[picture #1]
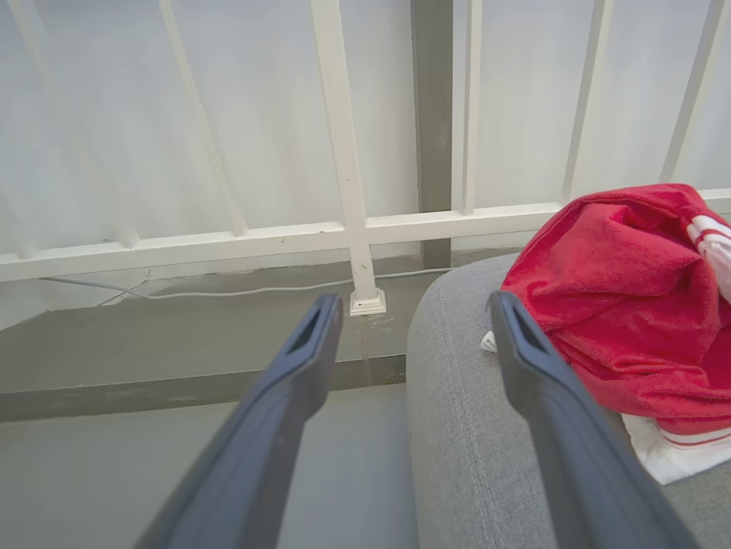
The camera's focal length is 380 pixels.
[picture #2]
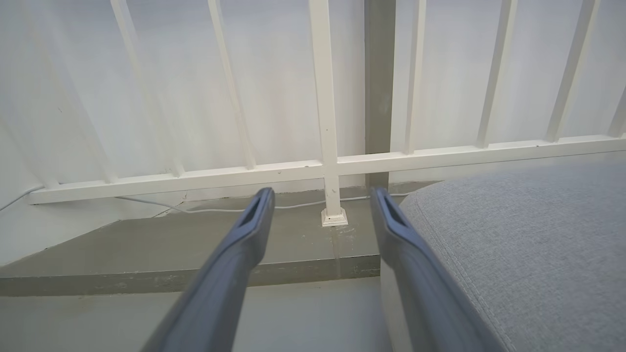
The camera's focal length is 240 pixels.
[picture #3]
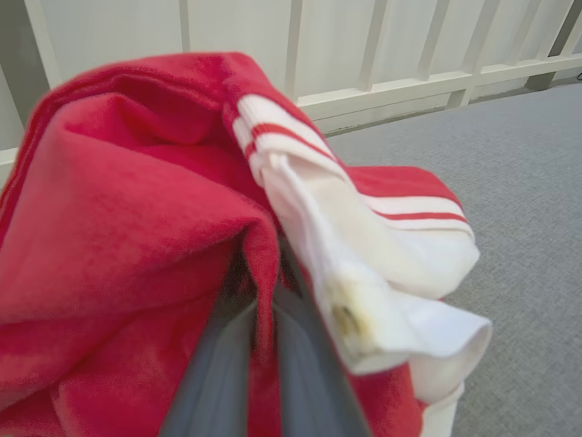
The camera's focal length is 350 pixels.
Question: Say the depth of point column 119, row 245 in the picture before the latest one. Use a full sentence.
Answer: Point column 119, row 245 in the picture before the latest one lies at roughly 69.4 centimeters from the camera.

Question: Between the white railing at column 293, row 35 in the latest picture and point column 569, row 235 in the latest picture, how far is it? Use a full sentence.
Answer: The Euclidean distance from point column 569, row 235 in the latest picture to the white railing at column 293, row 35 in the latest picture measures 50.6 centimeters.

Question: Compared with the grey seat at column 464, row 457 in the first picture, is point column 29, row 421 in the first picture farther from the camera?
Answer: Yes

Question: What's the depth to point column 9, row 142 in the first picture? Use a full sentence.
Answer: Measured from the camera, point column 9, row 142 in the first picture is 81.7 centimeters away.

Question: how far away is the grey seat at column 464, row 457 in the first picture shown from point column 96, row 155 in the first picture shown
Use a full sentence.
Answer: Measured in 3D, the distance from point column 96, row 155 in the first picture shown to the grey seat at column 464, row 457 in the first picture shown is 69.2 centimeters.

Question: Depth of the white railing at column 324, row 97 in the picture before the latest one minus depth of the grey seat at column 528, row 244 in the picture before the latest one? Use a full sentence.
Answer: The depth of the white railing at column 324, row 97 in the picture before the latest one minus the depth of the grey seat at column 528, row 244 in the picture before the latest one comes out to 33.2 centimeters.

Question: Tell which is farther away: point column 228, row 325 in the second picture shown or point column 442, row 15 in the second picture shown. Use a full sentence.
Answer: Of point column 228, row 325 in the second picture shown and point column 442, row 15 in the second picture shown, the more distant from the viewpoint is point column 442, row 15 in the second picture shown.

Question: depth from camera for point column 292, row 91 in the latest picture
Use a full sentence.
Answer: As far as I can tell, point column 292, row 91 in the latest picture is 61.9 centimeters from the camera.

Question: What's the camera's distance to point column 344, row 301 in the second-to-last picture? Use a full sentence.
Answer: The distance from the camera to point column 344, row 301 in the second-to-last picture is 54.6 centimeters.

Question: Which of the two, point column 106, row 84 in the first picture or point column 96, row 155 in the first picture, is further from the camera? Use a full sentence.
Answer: Of point column 106, row 84 in the first picture and point column 96, row 155 in the first picture, the one farther from the camera is point column 106, row 84 in the first picture.

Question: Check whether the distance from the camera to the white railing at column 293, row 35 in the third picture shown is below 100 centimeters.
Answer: Yes

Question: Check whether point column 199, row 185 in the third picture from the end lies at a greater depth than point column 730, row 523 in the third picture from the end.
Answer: Yes

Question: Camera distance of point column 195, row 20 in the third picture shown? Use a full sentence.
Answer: Along the camera's viewing axis, point column 195, row 20 in the third picture shown is 47.3 centimeters out.

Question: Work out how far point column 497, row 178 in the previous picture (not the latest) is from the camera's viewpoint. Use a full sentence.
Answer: Point column 497, row 178 in the previous picture (not the latest) has a depth from the camera of 30.6 centimeters.

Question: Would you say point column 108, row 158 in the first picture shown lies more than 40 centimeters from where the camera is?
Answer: Yes

